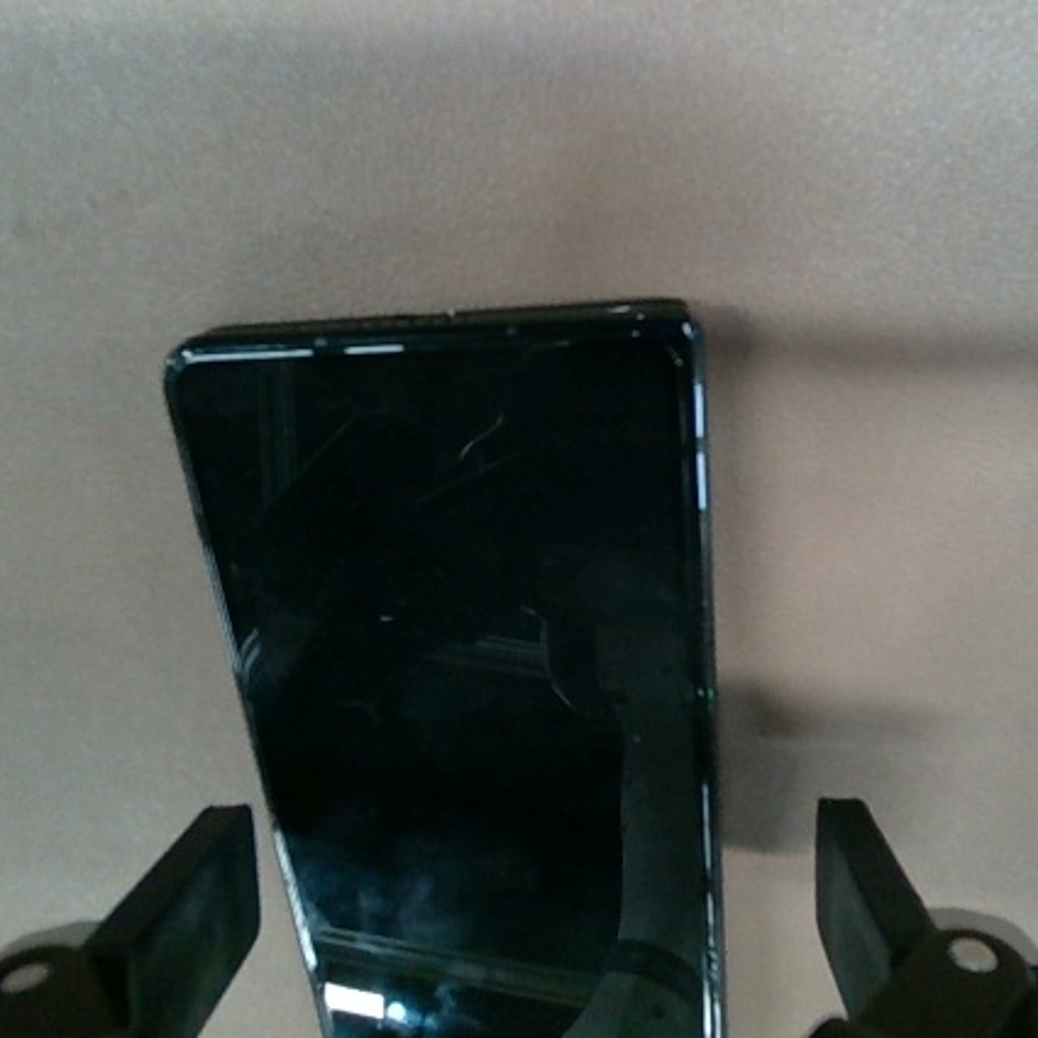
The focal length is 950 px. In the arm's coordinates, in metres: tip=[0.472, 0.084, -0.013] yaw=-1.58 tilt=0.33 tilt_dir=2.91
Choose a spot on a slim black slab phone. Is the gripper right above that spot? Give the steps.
Slim black slab phone: pixel (460, 648)
Spot straight below the gripper: (541, 820)
Error right in the picture ≈ -0.008 m
Error up in the picture ≈ 0.045 m
Picture right, in the arm's axes = (cos(yaw), sin(yaw)) = (cos(-1.58), sin(-1.58)) = (-0.009, -1.000)
Picture up, in the arm's axes = (-sin(yaw), cos(yaw)) = (1.000, -0.009)
Move = error right * picture right + error up * picture up = -0.008 * (-0.009, -1.000) + 0.045 * (1.000, -0.009) = (0.045, 0.008) m
Target = tip + move = (0.472, 0.084) + (0.045, 0.008) = (0.517, 0.092) m
Length of the move = sqrt(0.045^2 + 0.008^2) = 0.046 m
Lined up (within 0.02 m)? 0.046 >= 0.02, so no
